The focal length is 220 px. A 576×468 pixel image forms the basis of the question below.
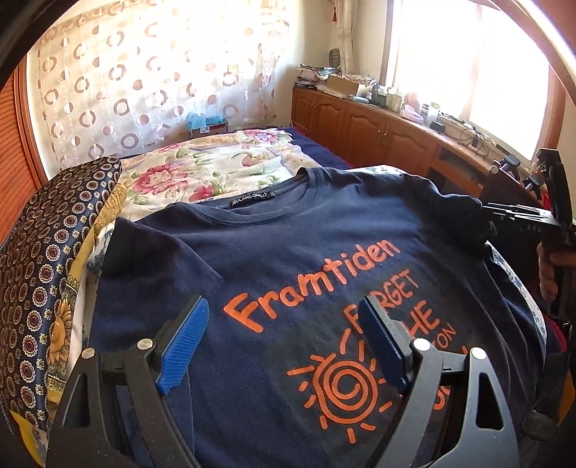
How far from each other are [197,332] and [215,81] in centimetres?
192.7

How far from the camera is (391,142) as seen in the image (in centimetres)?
118.9

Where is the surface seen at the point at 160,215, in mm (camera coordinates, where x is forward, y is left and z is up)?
(216, 134, 30)

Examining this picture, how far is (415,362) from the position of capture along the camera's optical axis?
0.202 feet

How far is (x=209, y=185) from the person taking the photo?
753 millimetres

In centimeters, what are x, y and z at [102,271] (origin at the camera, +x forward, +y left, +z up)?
(16.1, 17.4, -2.7)

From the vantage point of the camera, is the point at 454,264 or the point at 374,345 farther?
the point at 454,264

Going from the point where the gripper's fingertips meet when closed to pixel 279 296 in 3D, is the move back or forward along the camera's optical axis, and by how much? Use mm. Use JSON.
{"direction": "forward", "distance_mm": 51}

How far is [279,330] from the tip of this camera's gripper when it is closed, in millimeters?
44

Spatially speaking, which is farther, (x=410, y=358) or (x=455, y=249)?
(x=455, y=249)

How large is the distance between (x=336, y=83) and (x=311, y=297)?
5.910ft

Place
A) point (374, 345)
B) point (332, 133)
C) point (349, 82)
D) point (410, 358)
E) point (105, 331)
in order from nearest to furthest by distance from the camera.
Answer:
point (410, 358) → point (374, 345) → point (105, 331) → point (349, 82) → point (332, 133)

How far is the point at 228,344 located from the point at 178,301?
0.049 meters

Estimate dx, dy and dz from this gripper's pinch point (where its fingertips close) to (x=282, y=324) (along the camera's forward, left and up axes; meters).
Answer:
(0.034, 0.001, -0.028)

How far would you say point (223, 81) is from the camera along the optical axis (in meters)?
1.417

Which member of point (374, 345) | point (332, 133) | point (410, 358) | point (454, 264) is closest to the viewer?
point (410, 358)

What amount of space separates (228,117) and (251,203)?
1.768m

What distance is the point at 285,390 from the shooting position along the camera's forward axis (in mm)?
128

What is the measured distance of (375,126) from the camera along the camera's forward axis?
4.075 feet

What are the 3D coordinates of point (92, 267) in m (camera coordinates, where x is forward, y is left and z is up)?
(0.184, 0.217, -0.028)

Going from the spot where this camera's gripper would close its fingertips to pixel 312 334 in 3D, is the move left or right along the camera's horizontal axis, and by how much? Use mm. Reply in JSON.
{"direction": "right", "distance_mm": 23}

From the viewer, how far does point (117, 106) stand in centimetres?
108.0

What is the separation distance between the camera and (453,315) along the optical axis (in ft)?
0.552

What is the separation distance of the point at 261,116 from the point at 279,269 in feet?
6.473

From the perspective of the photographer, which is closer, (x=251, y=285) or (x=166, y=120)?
(x=251, y=285)

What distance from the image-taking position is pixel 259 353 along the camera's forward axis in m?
0.146

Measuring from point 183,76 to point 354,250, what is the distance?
184.0cm
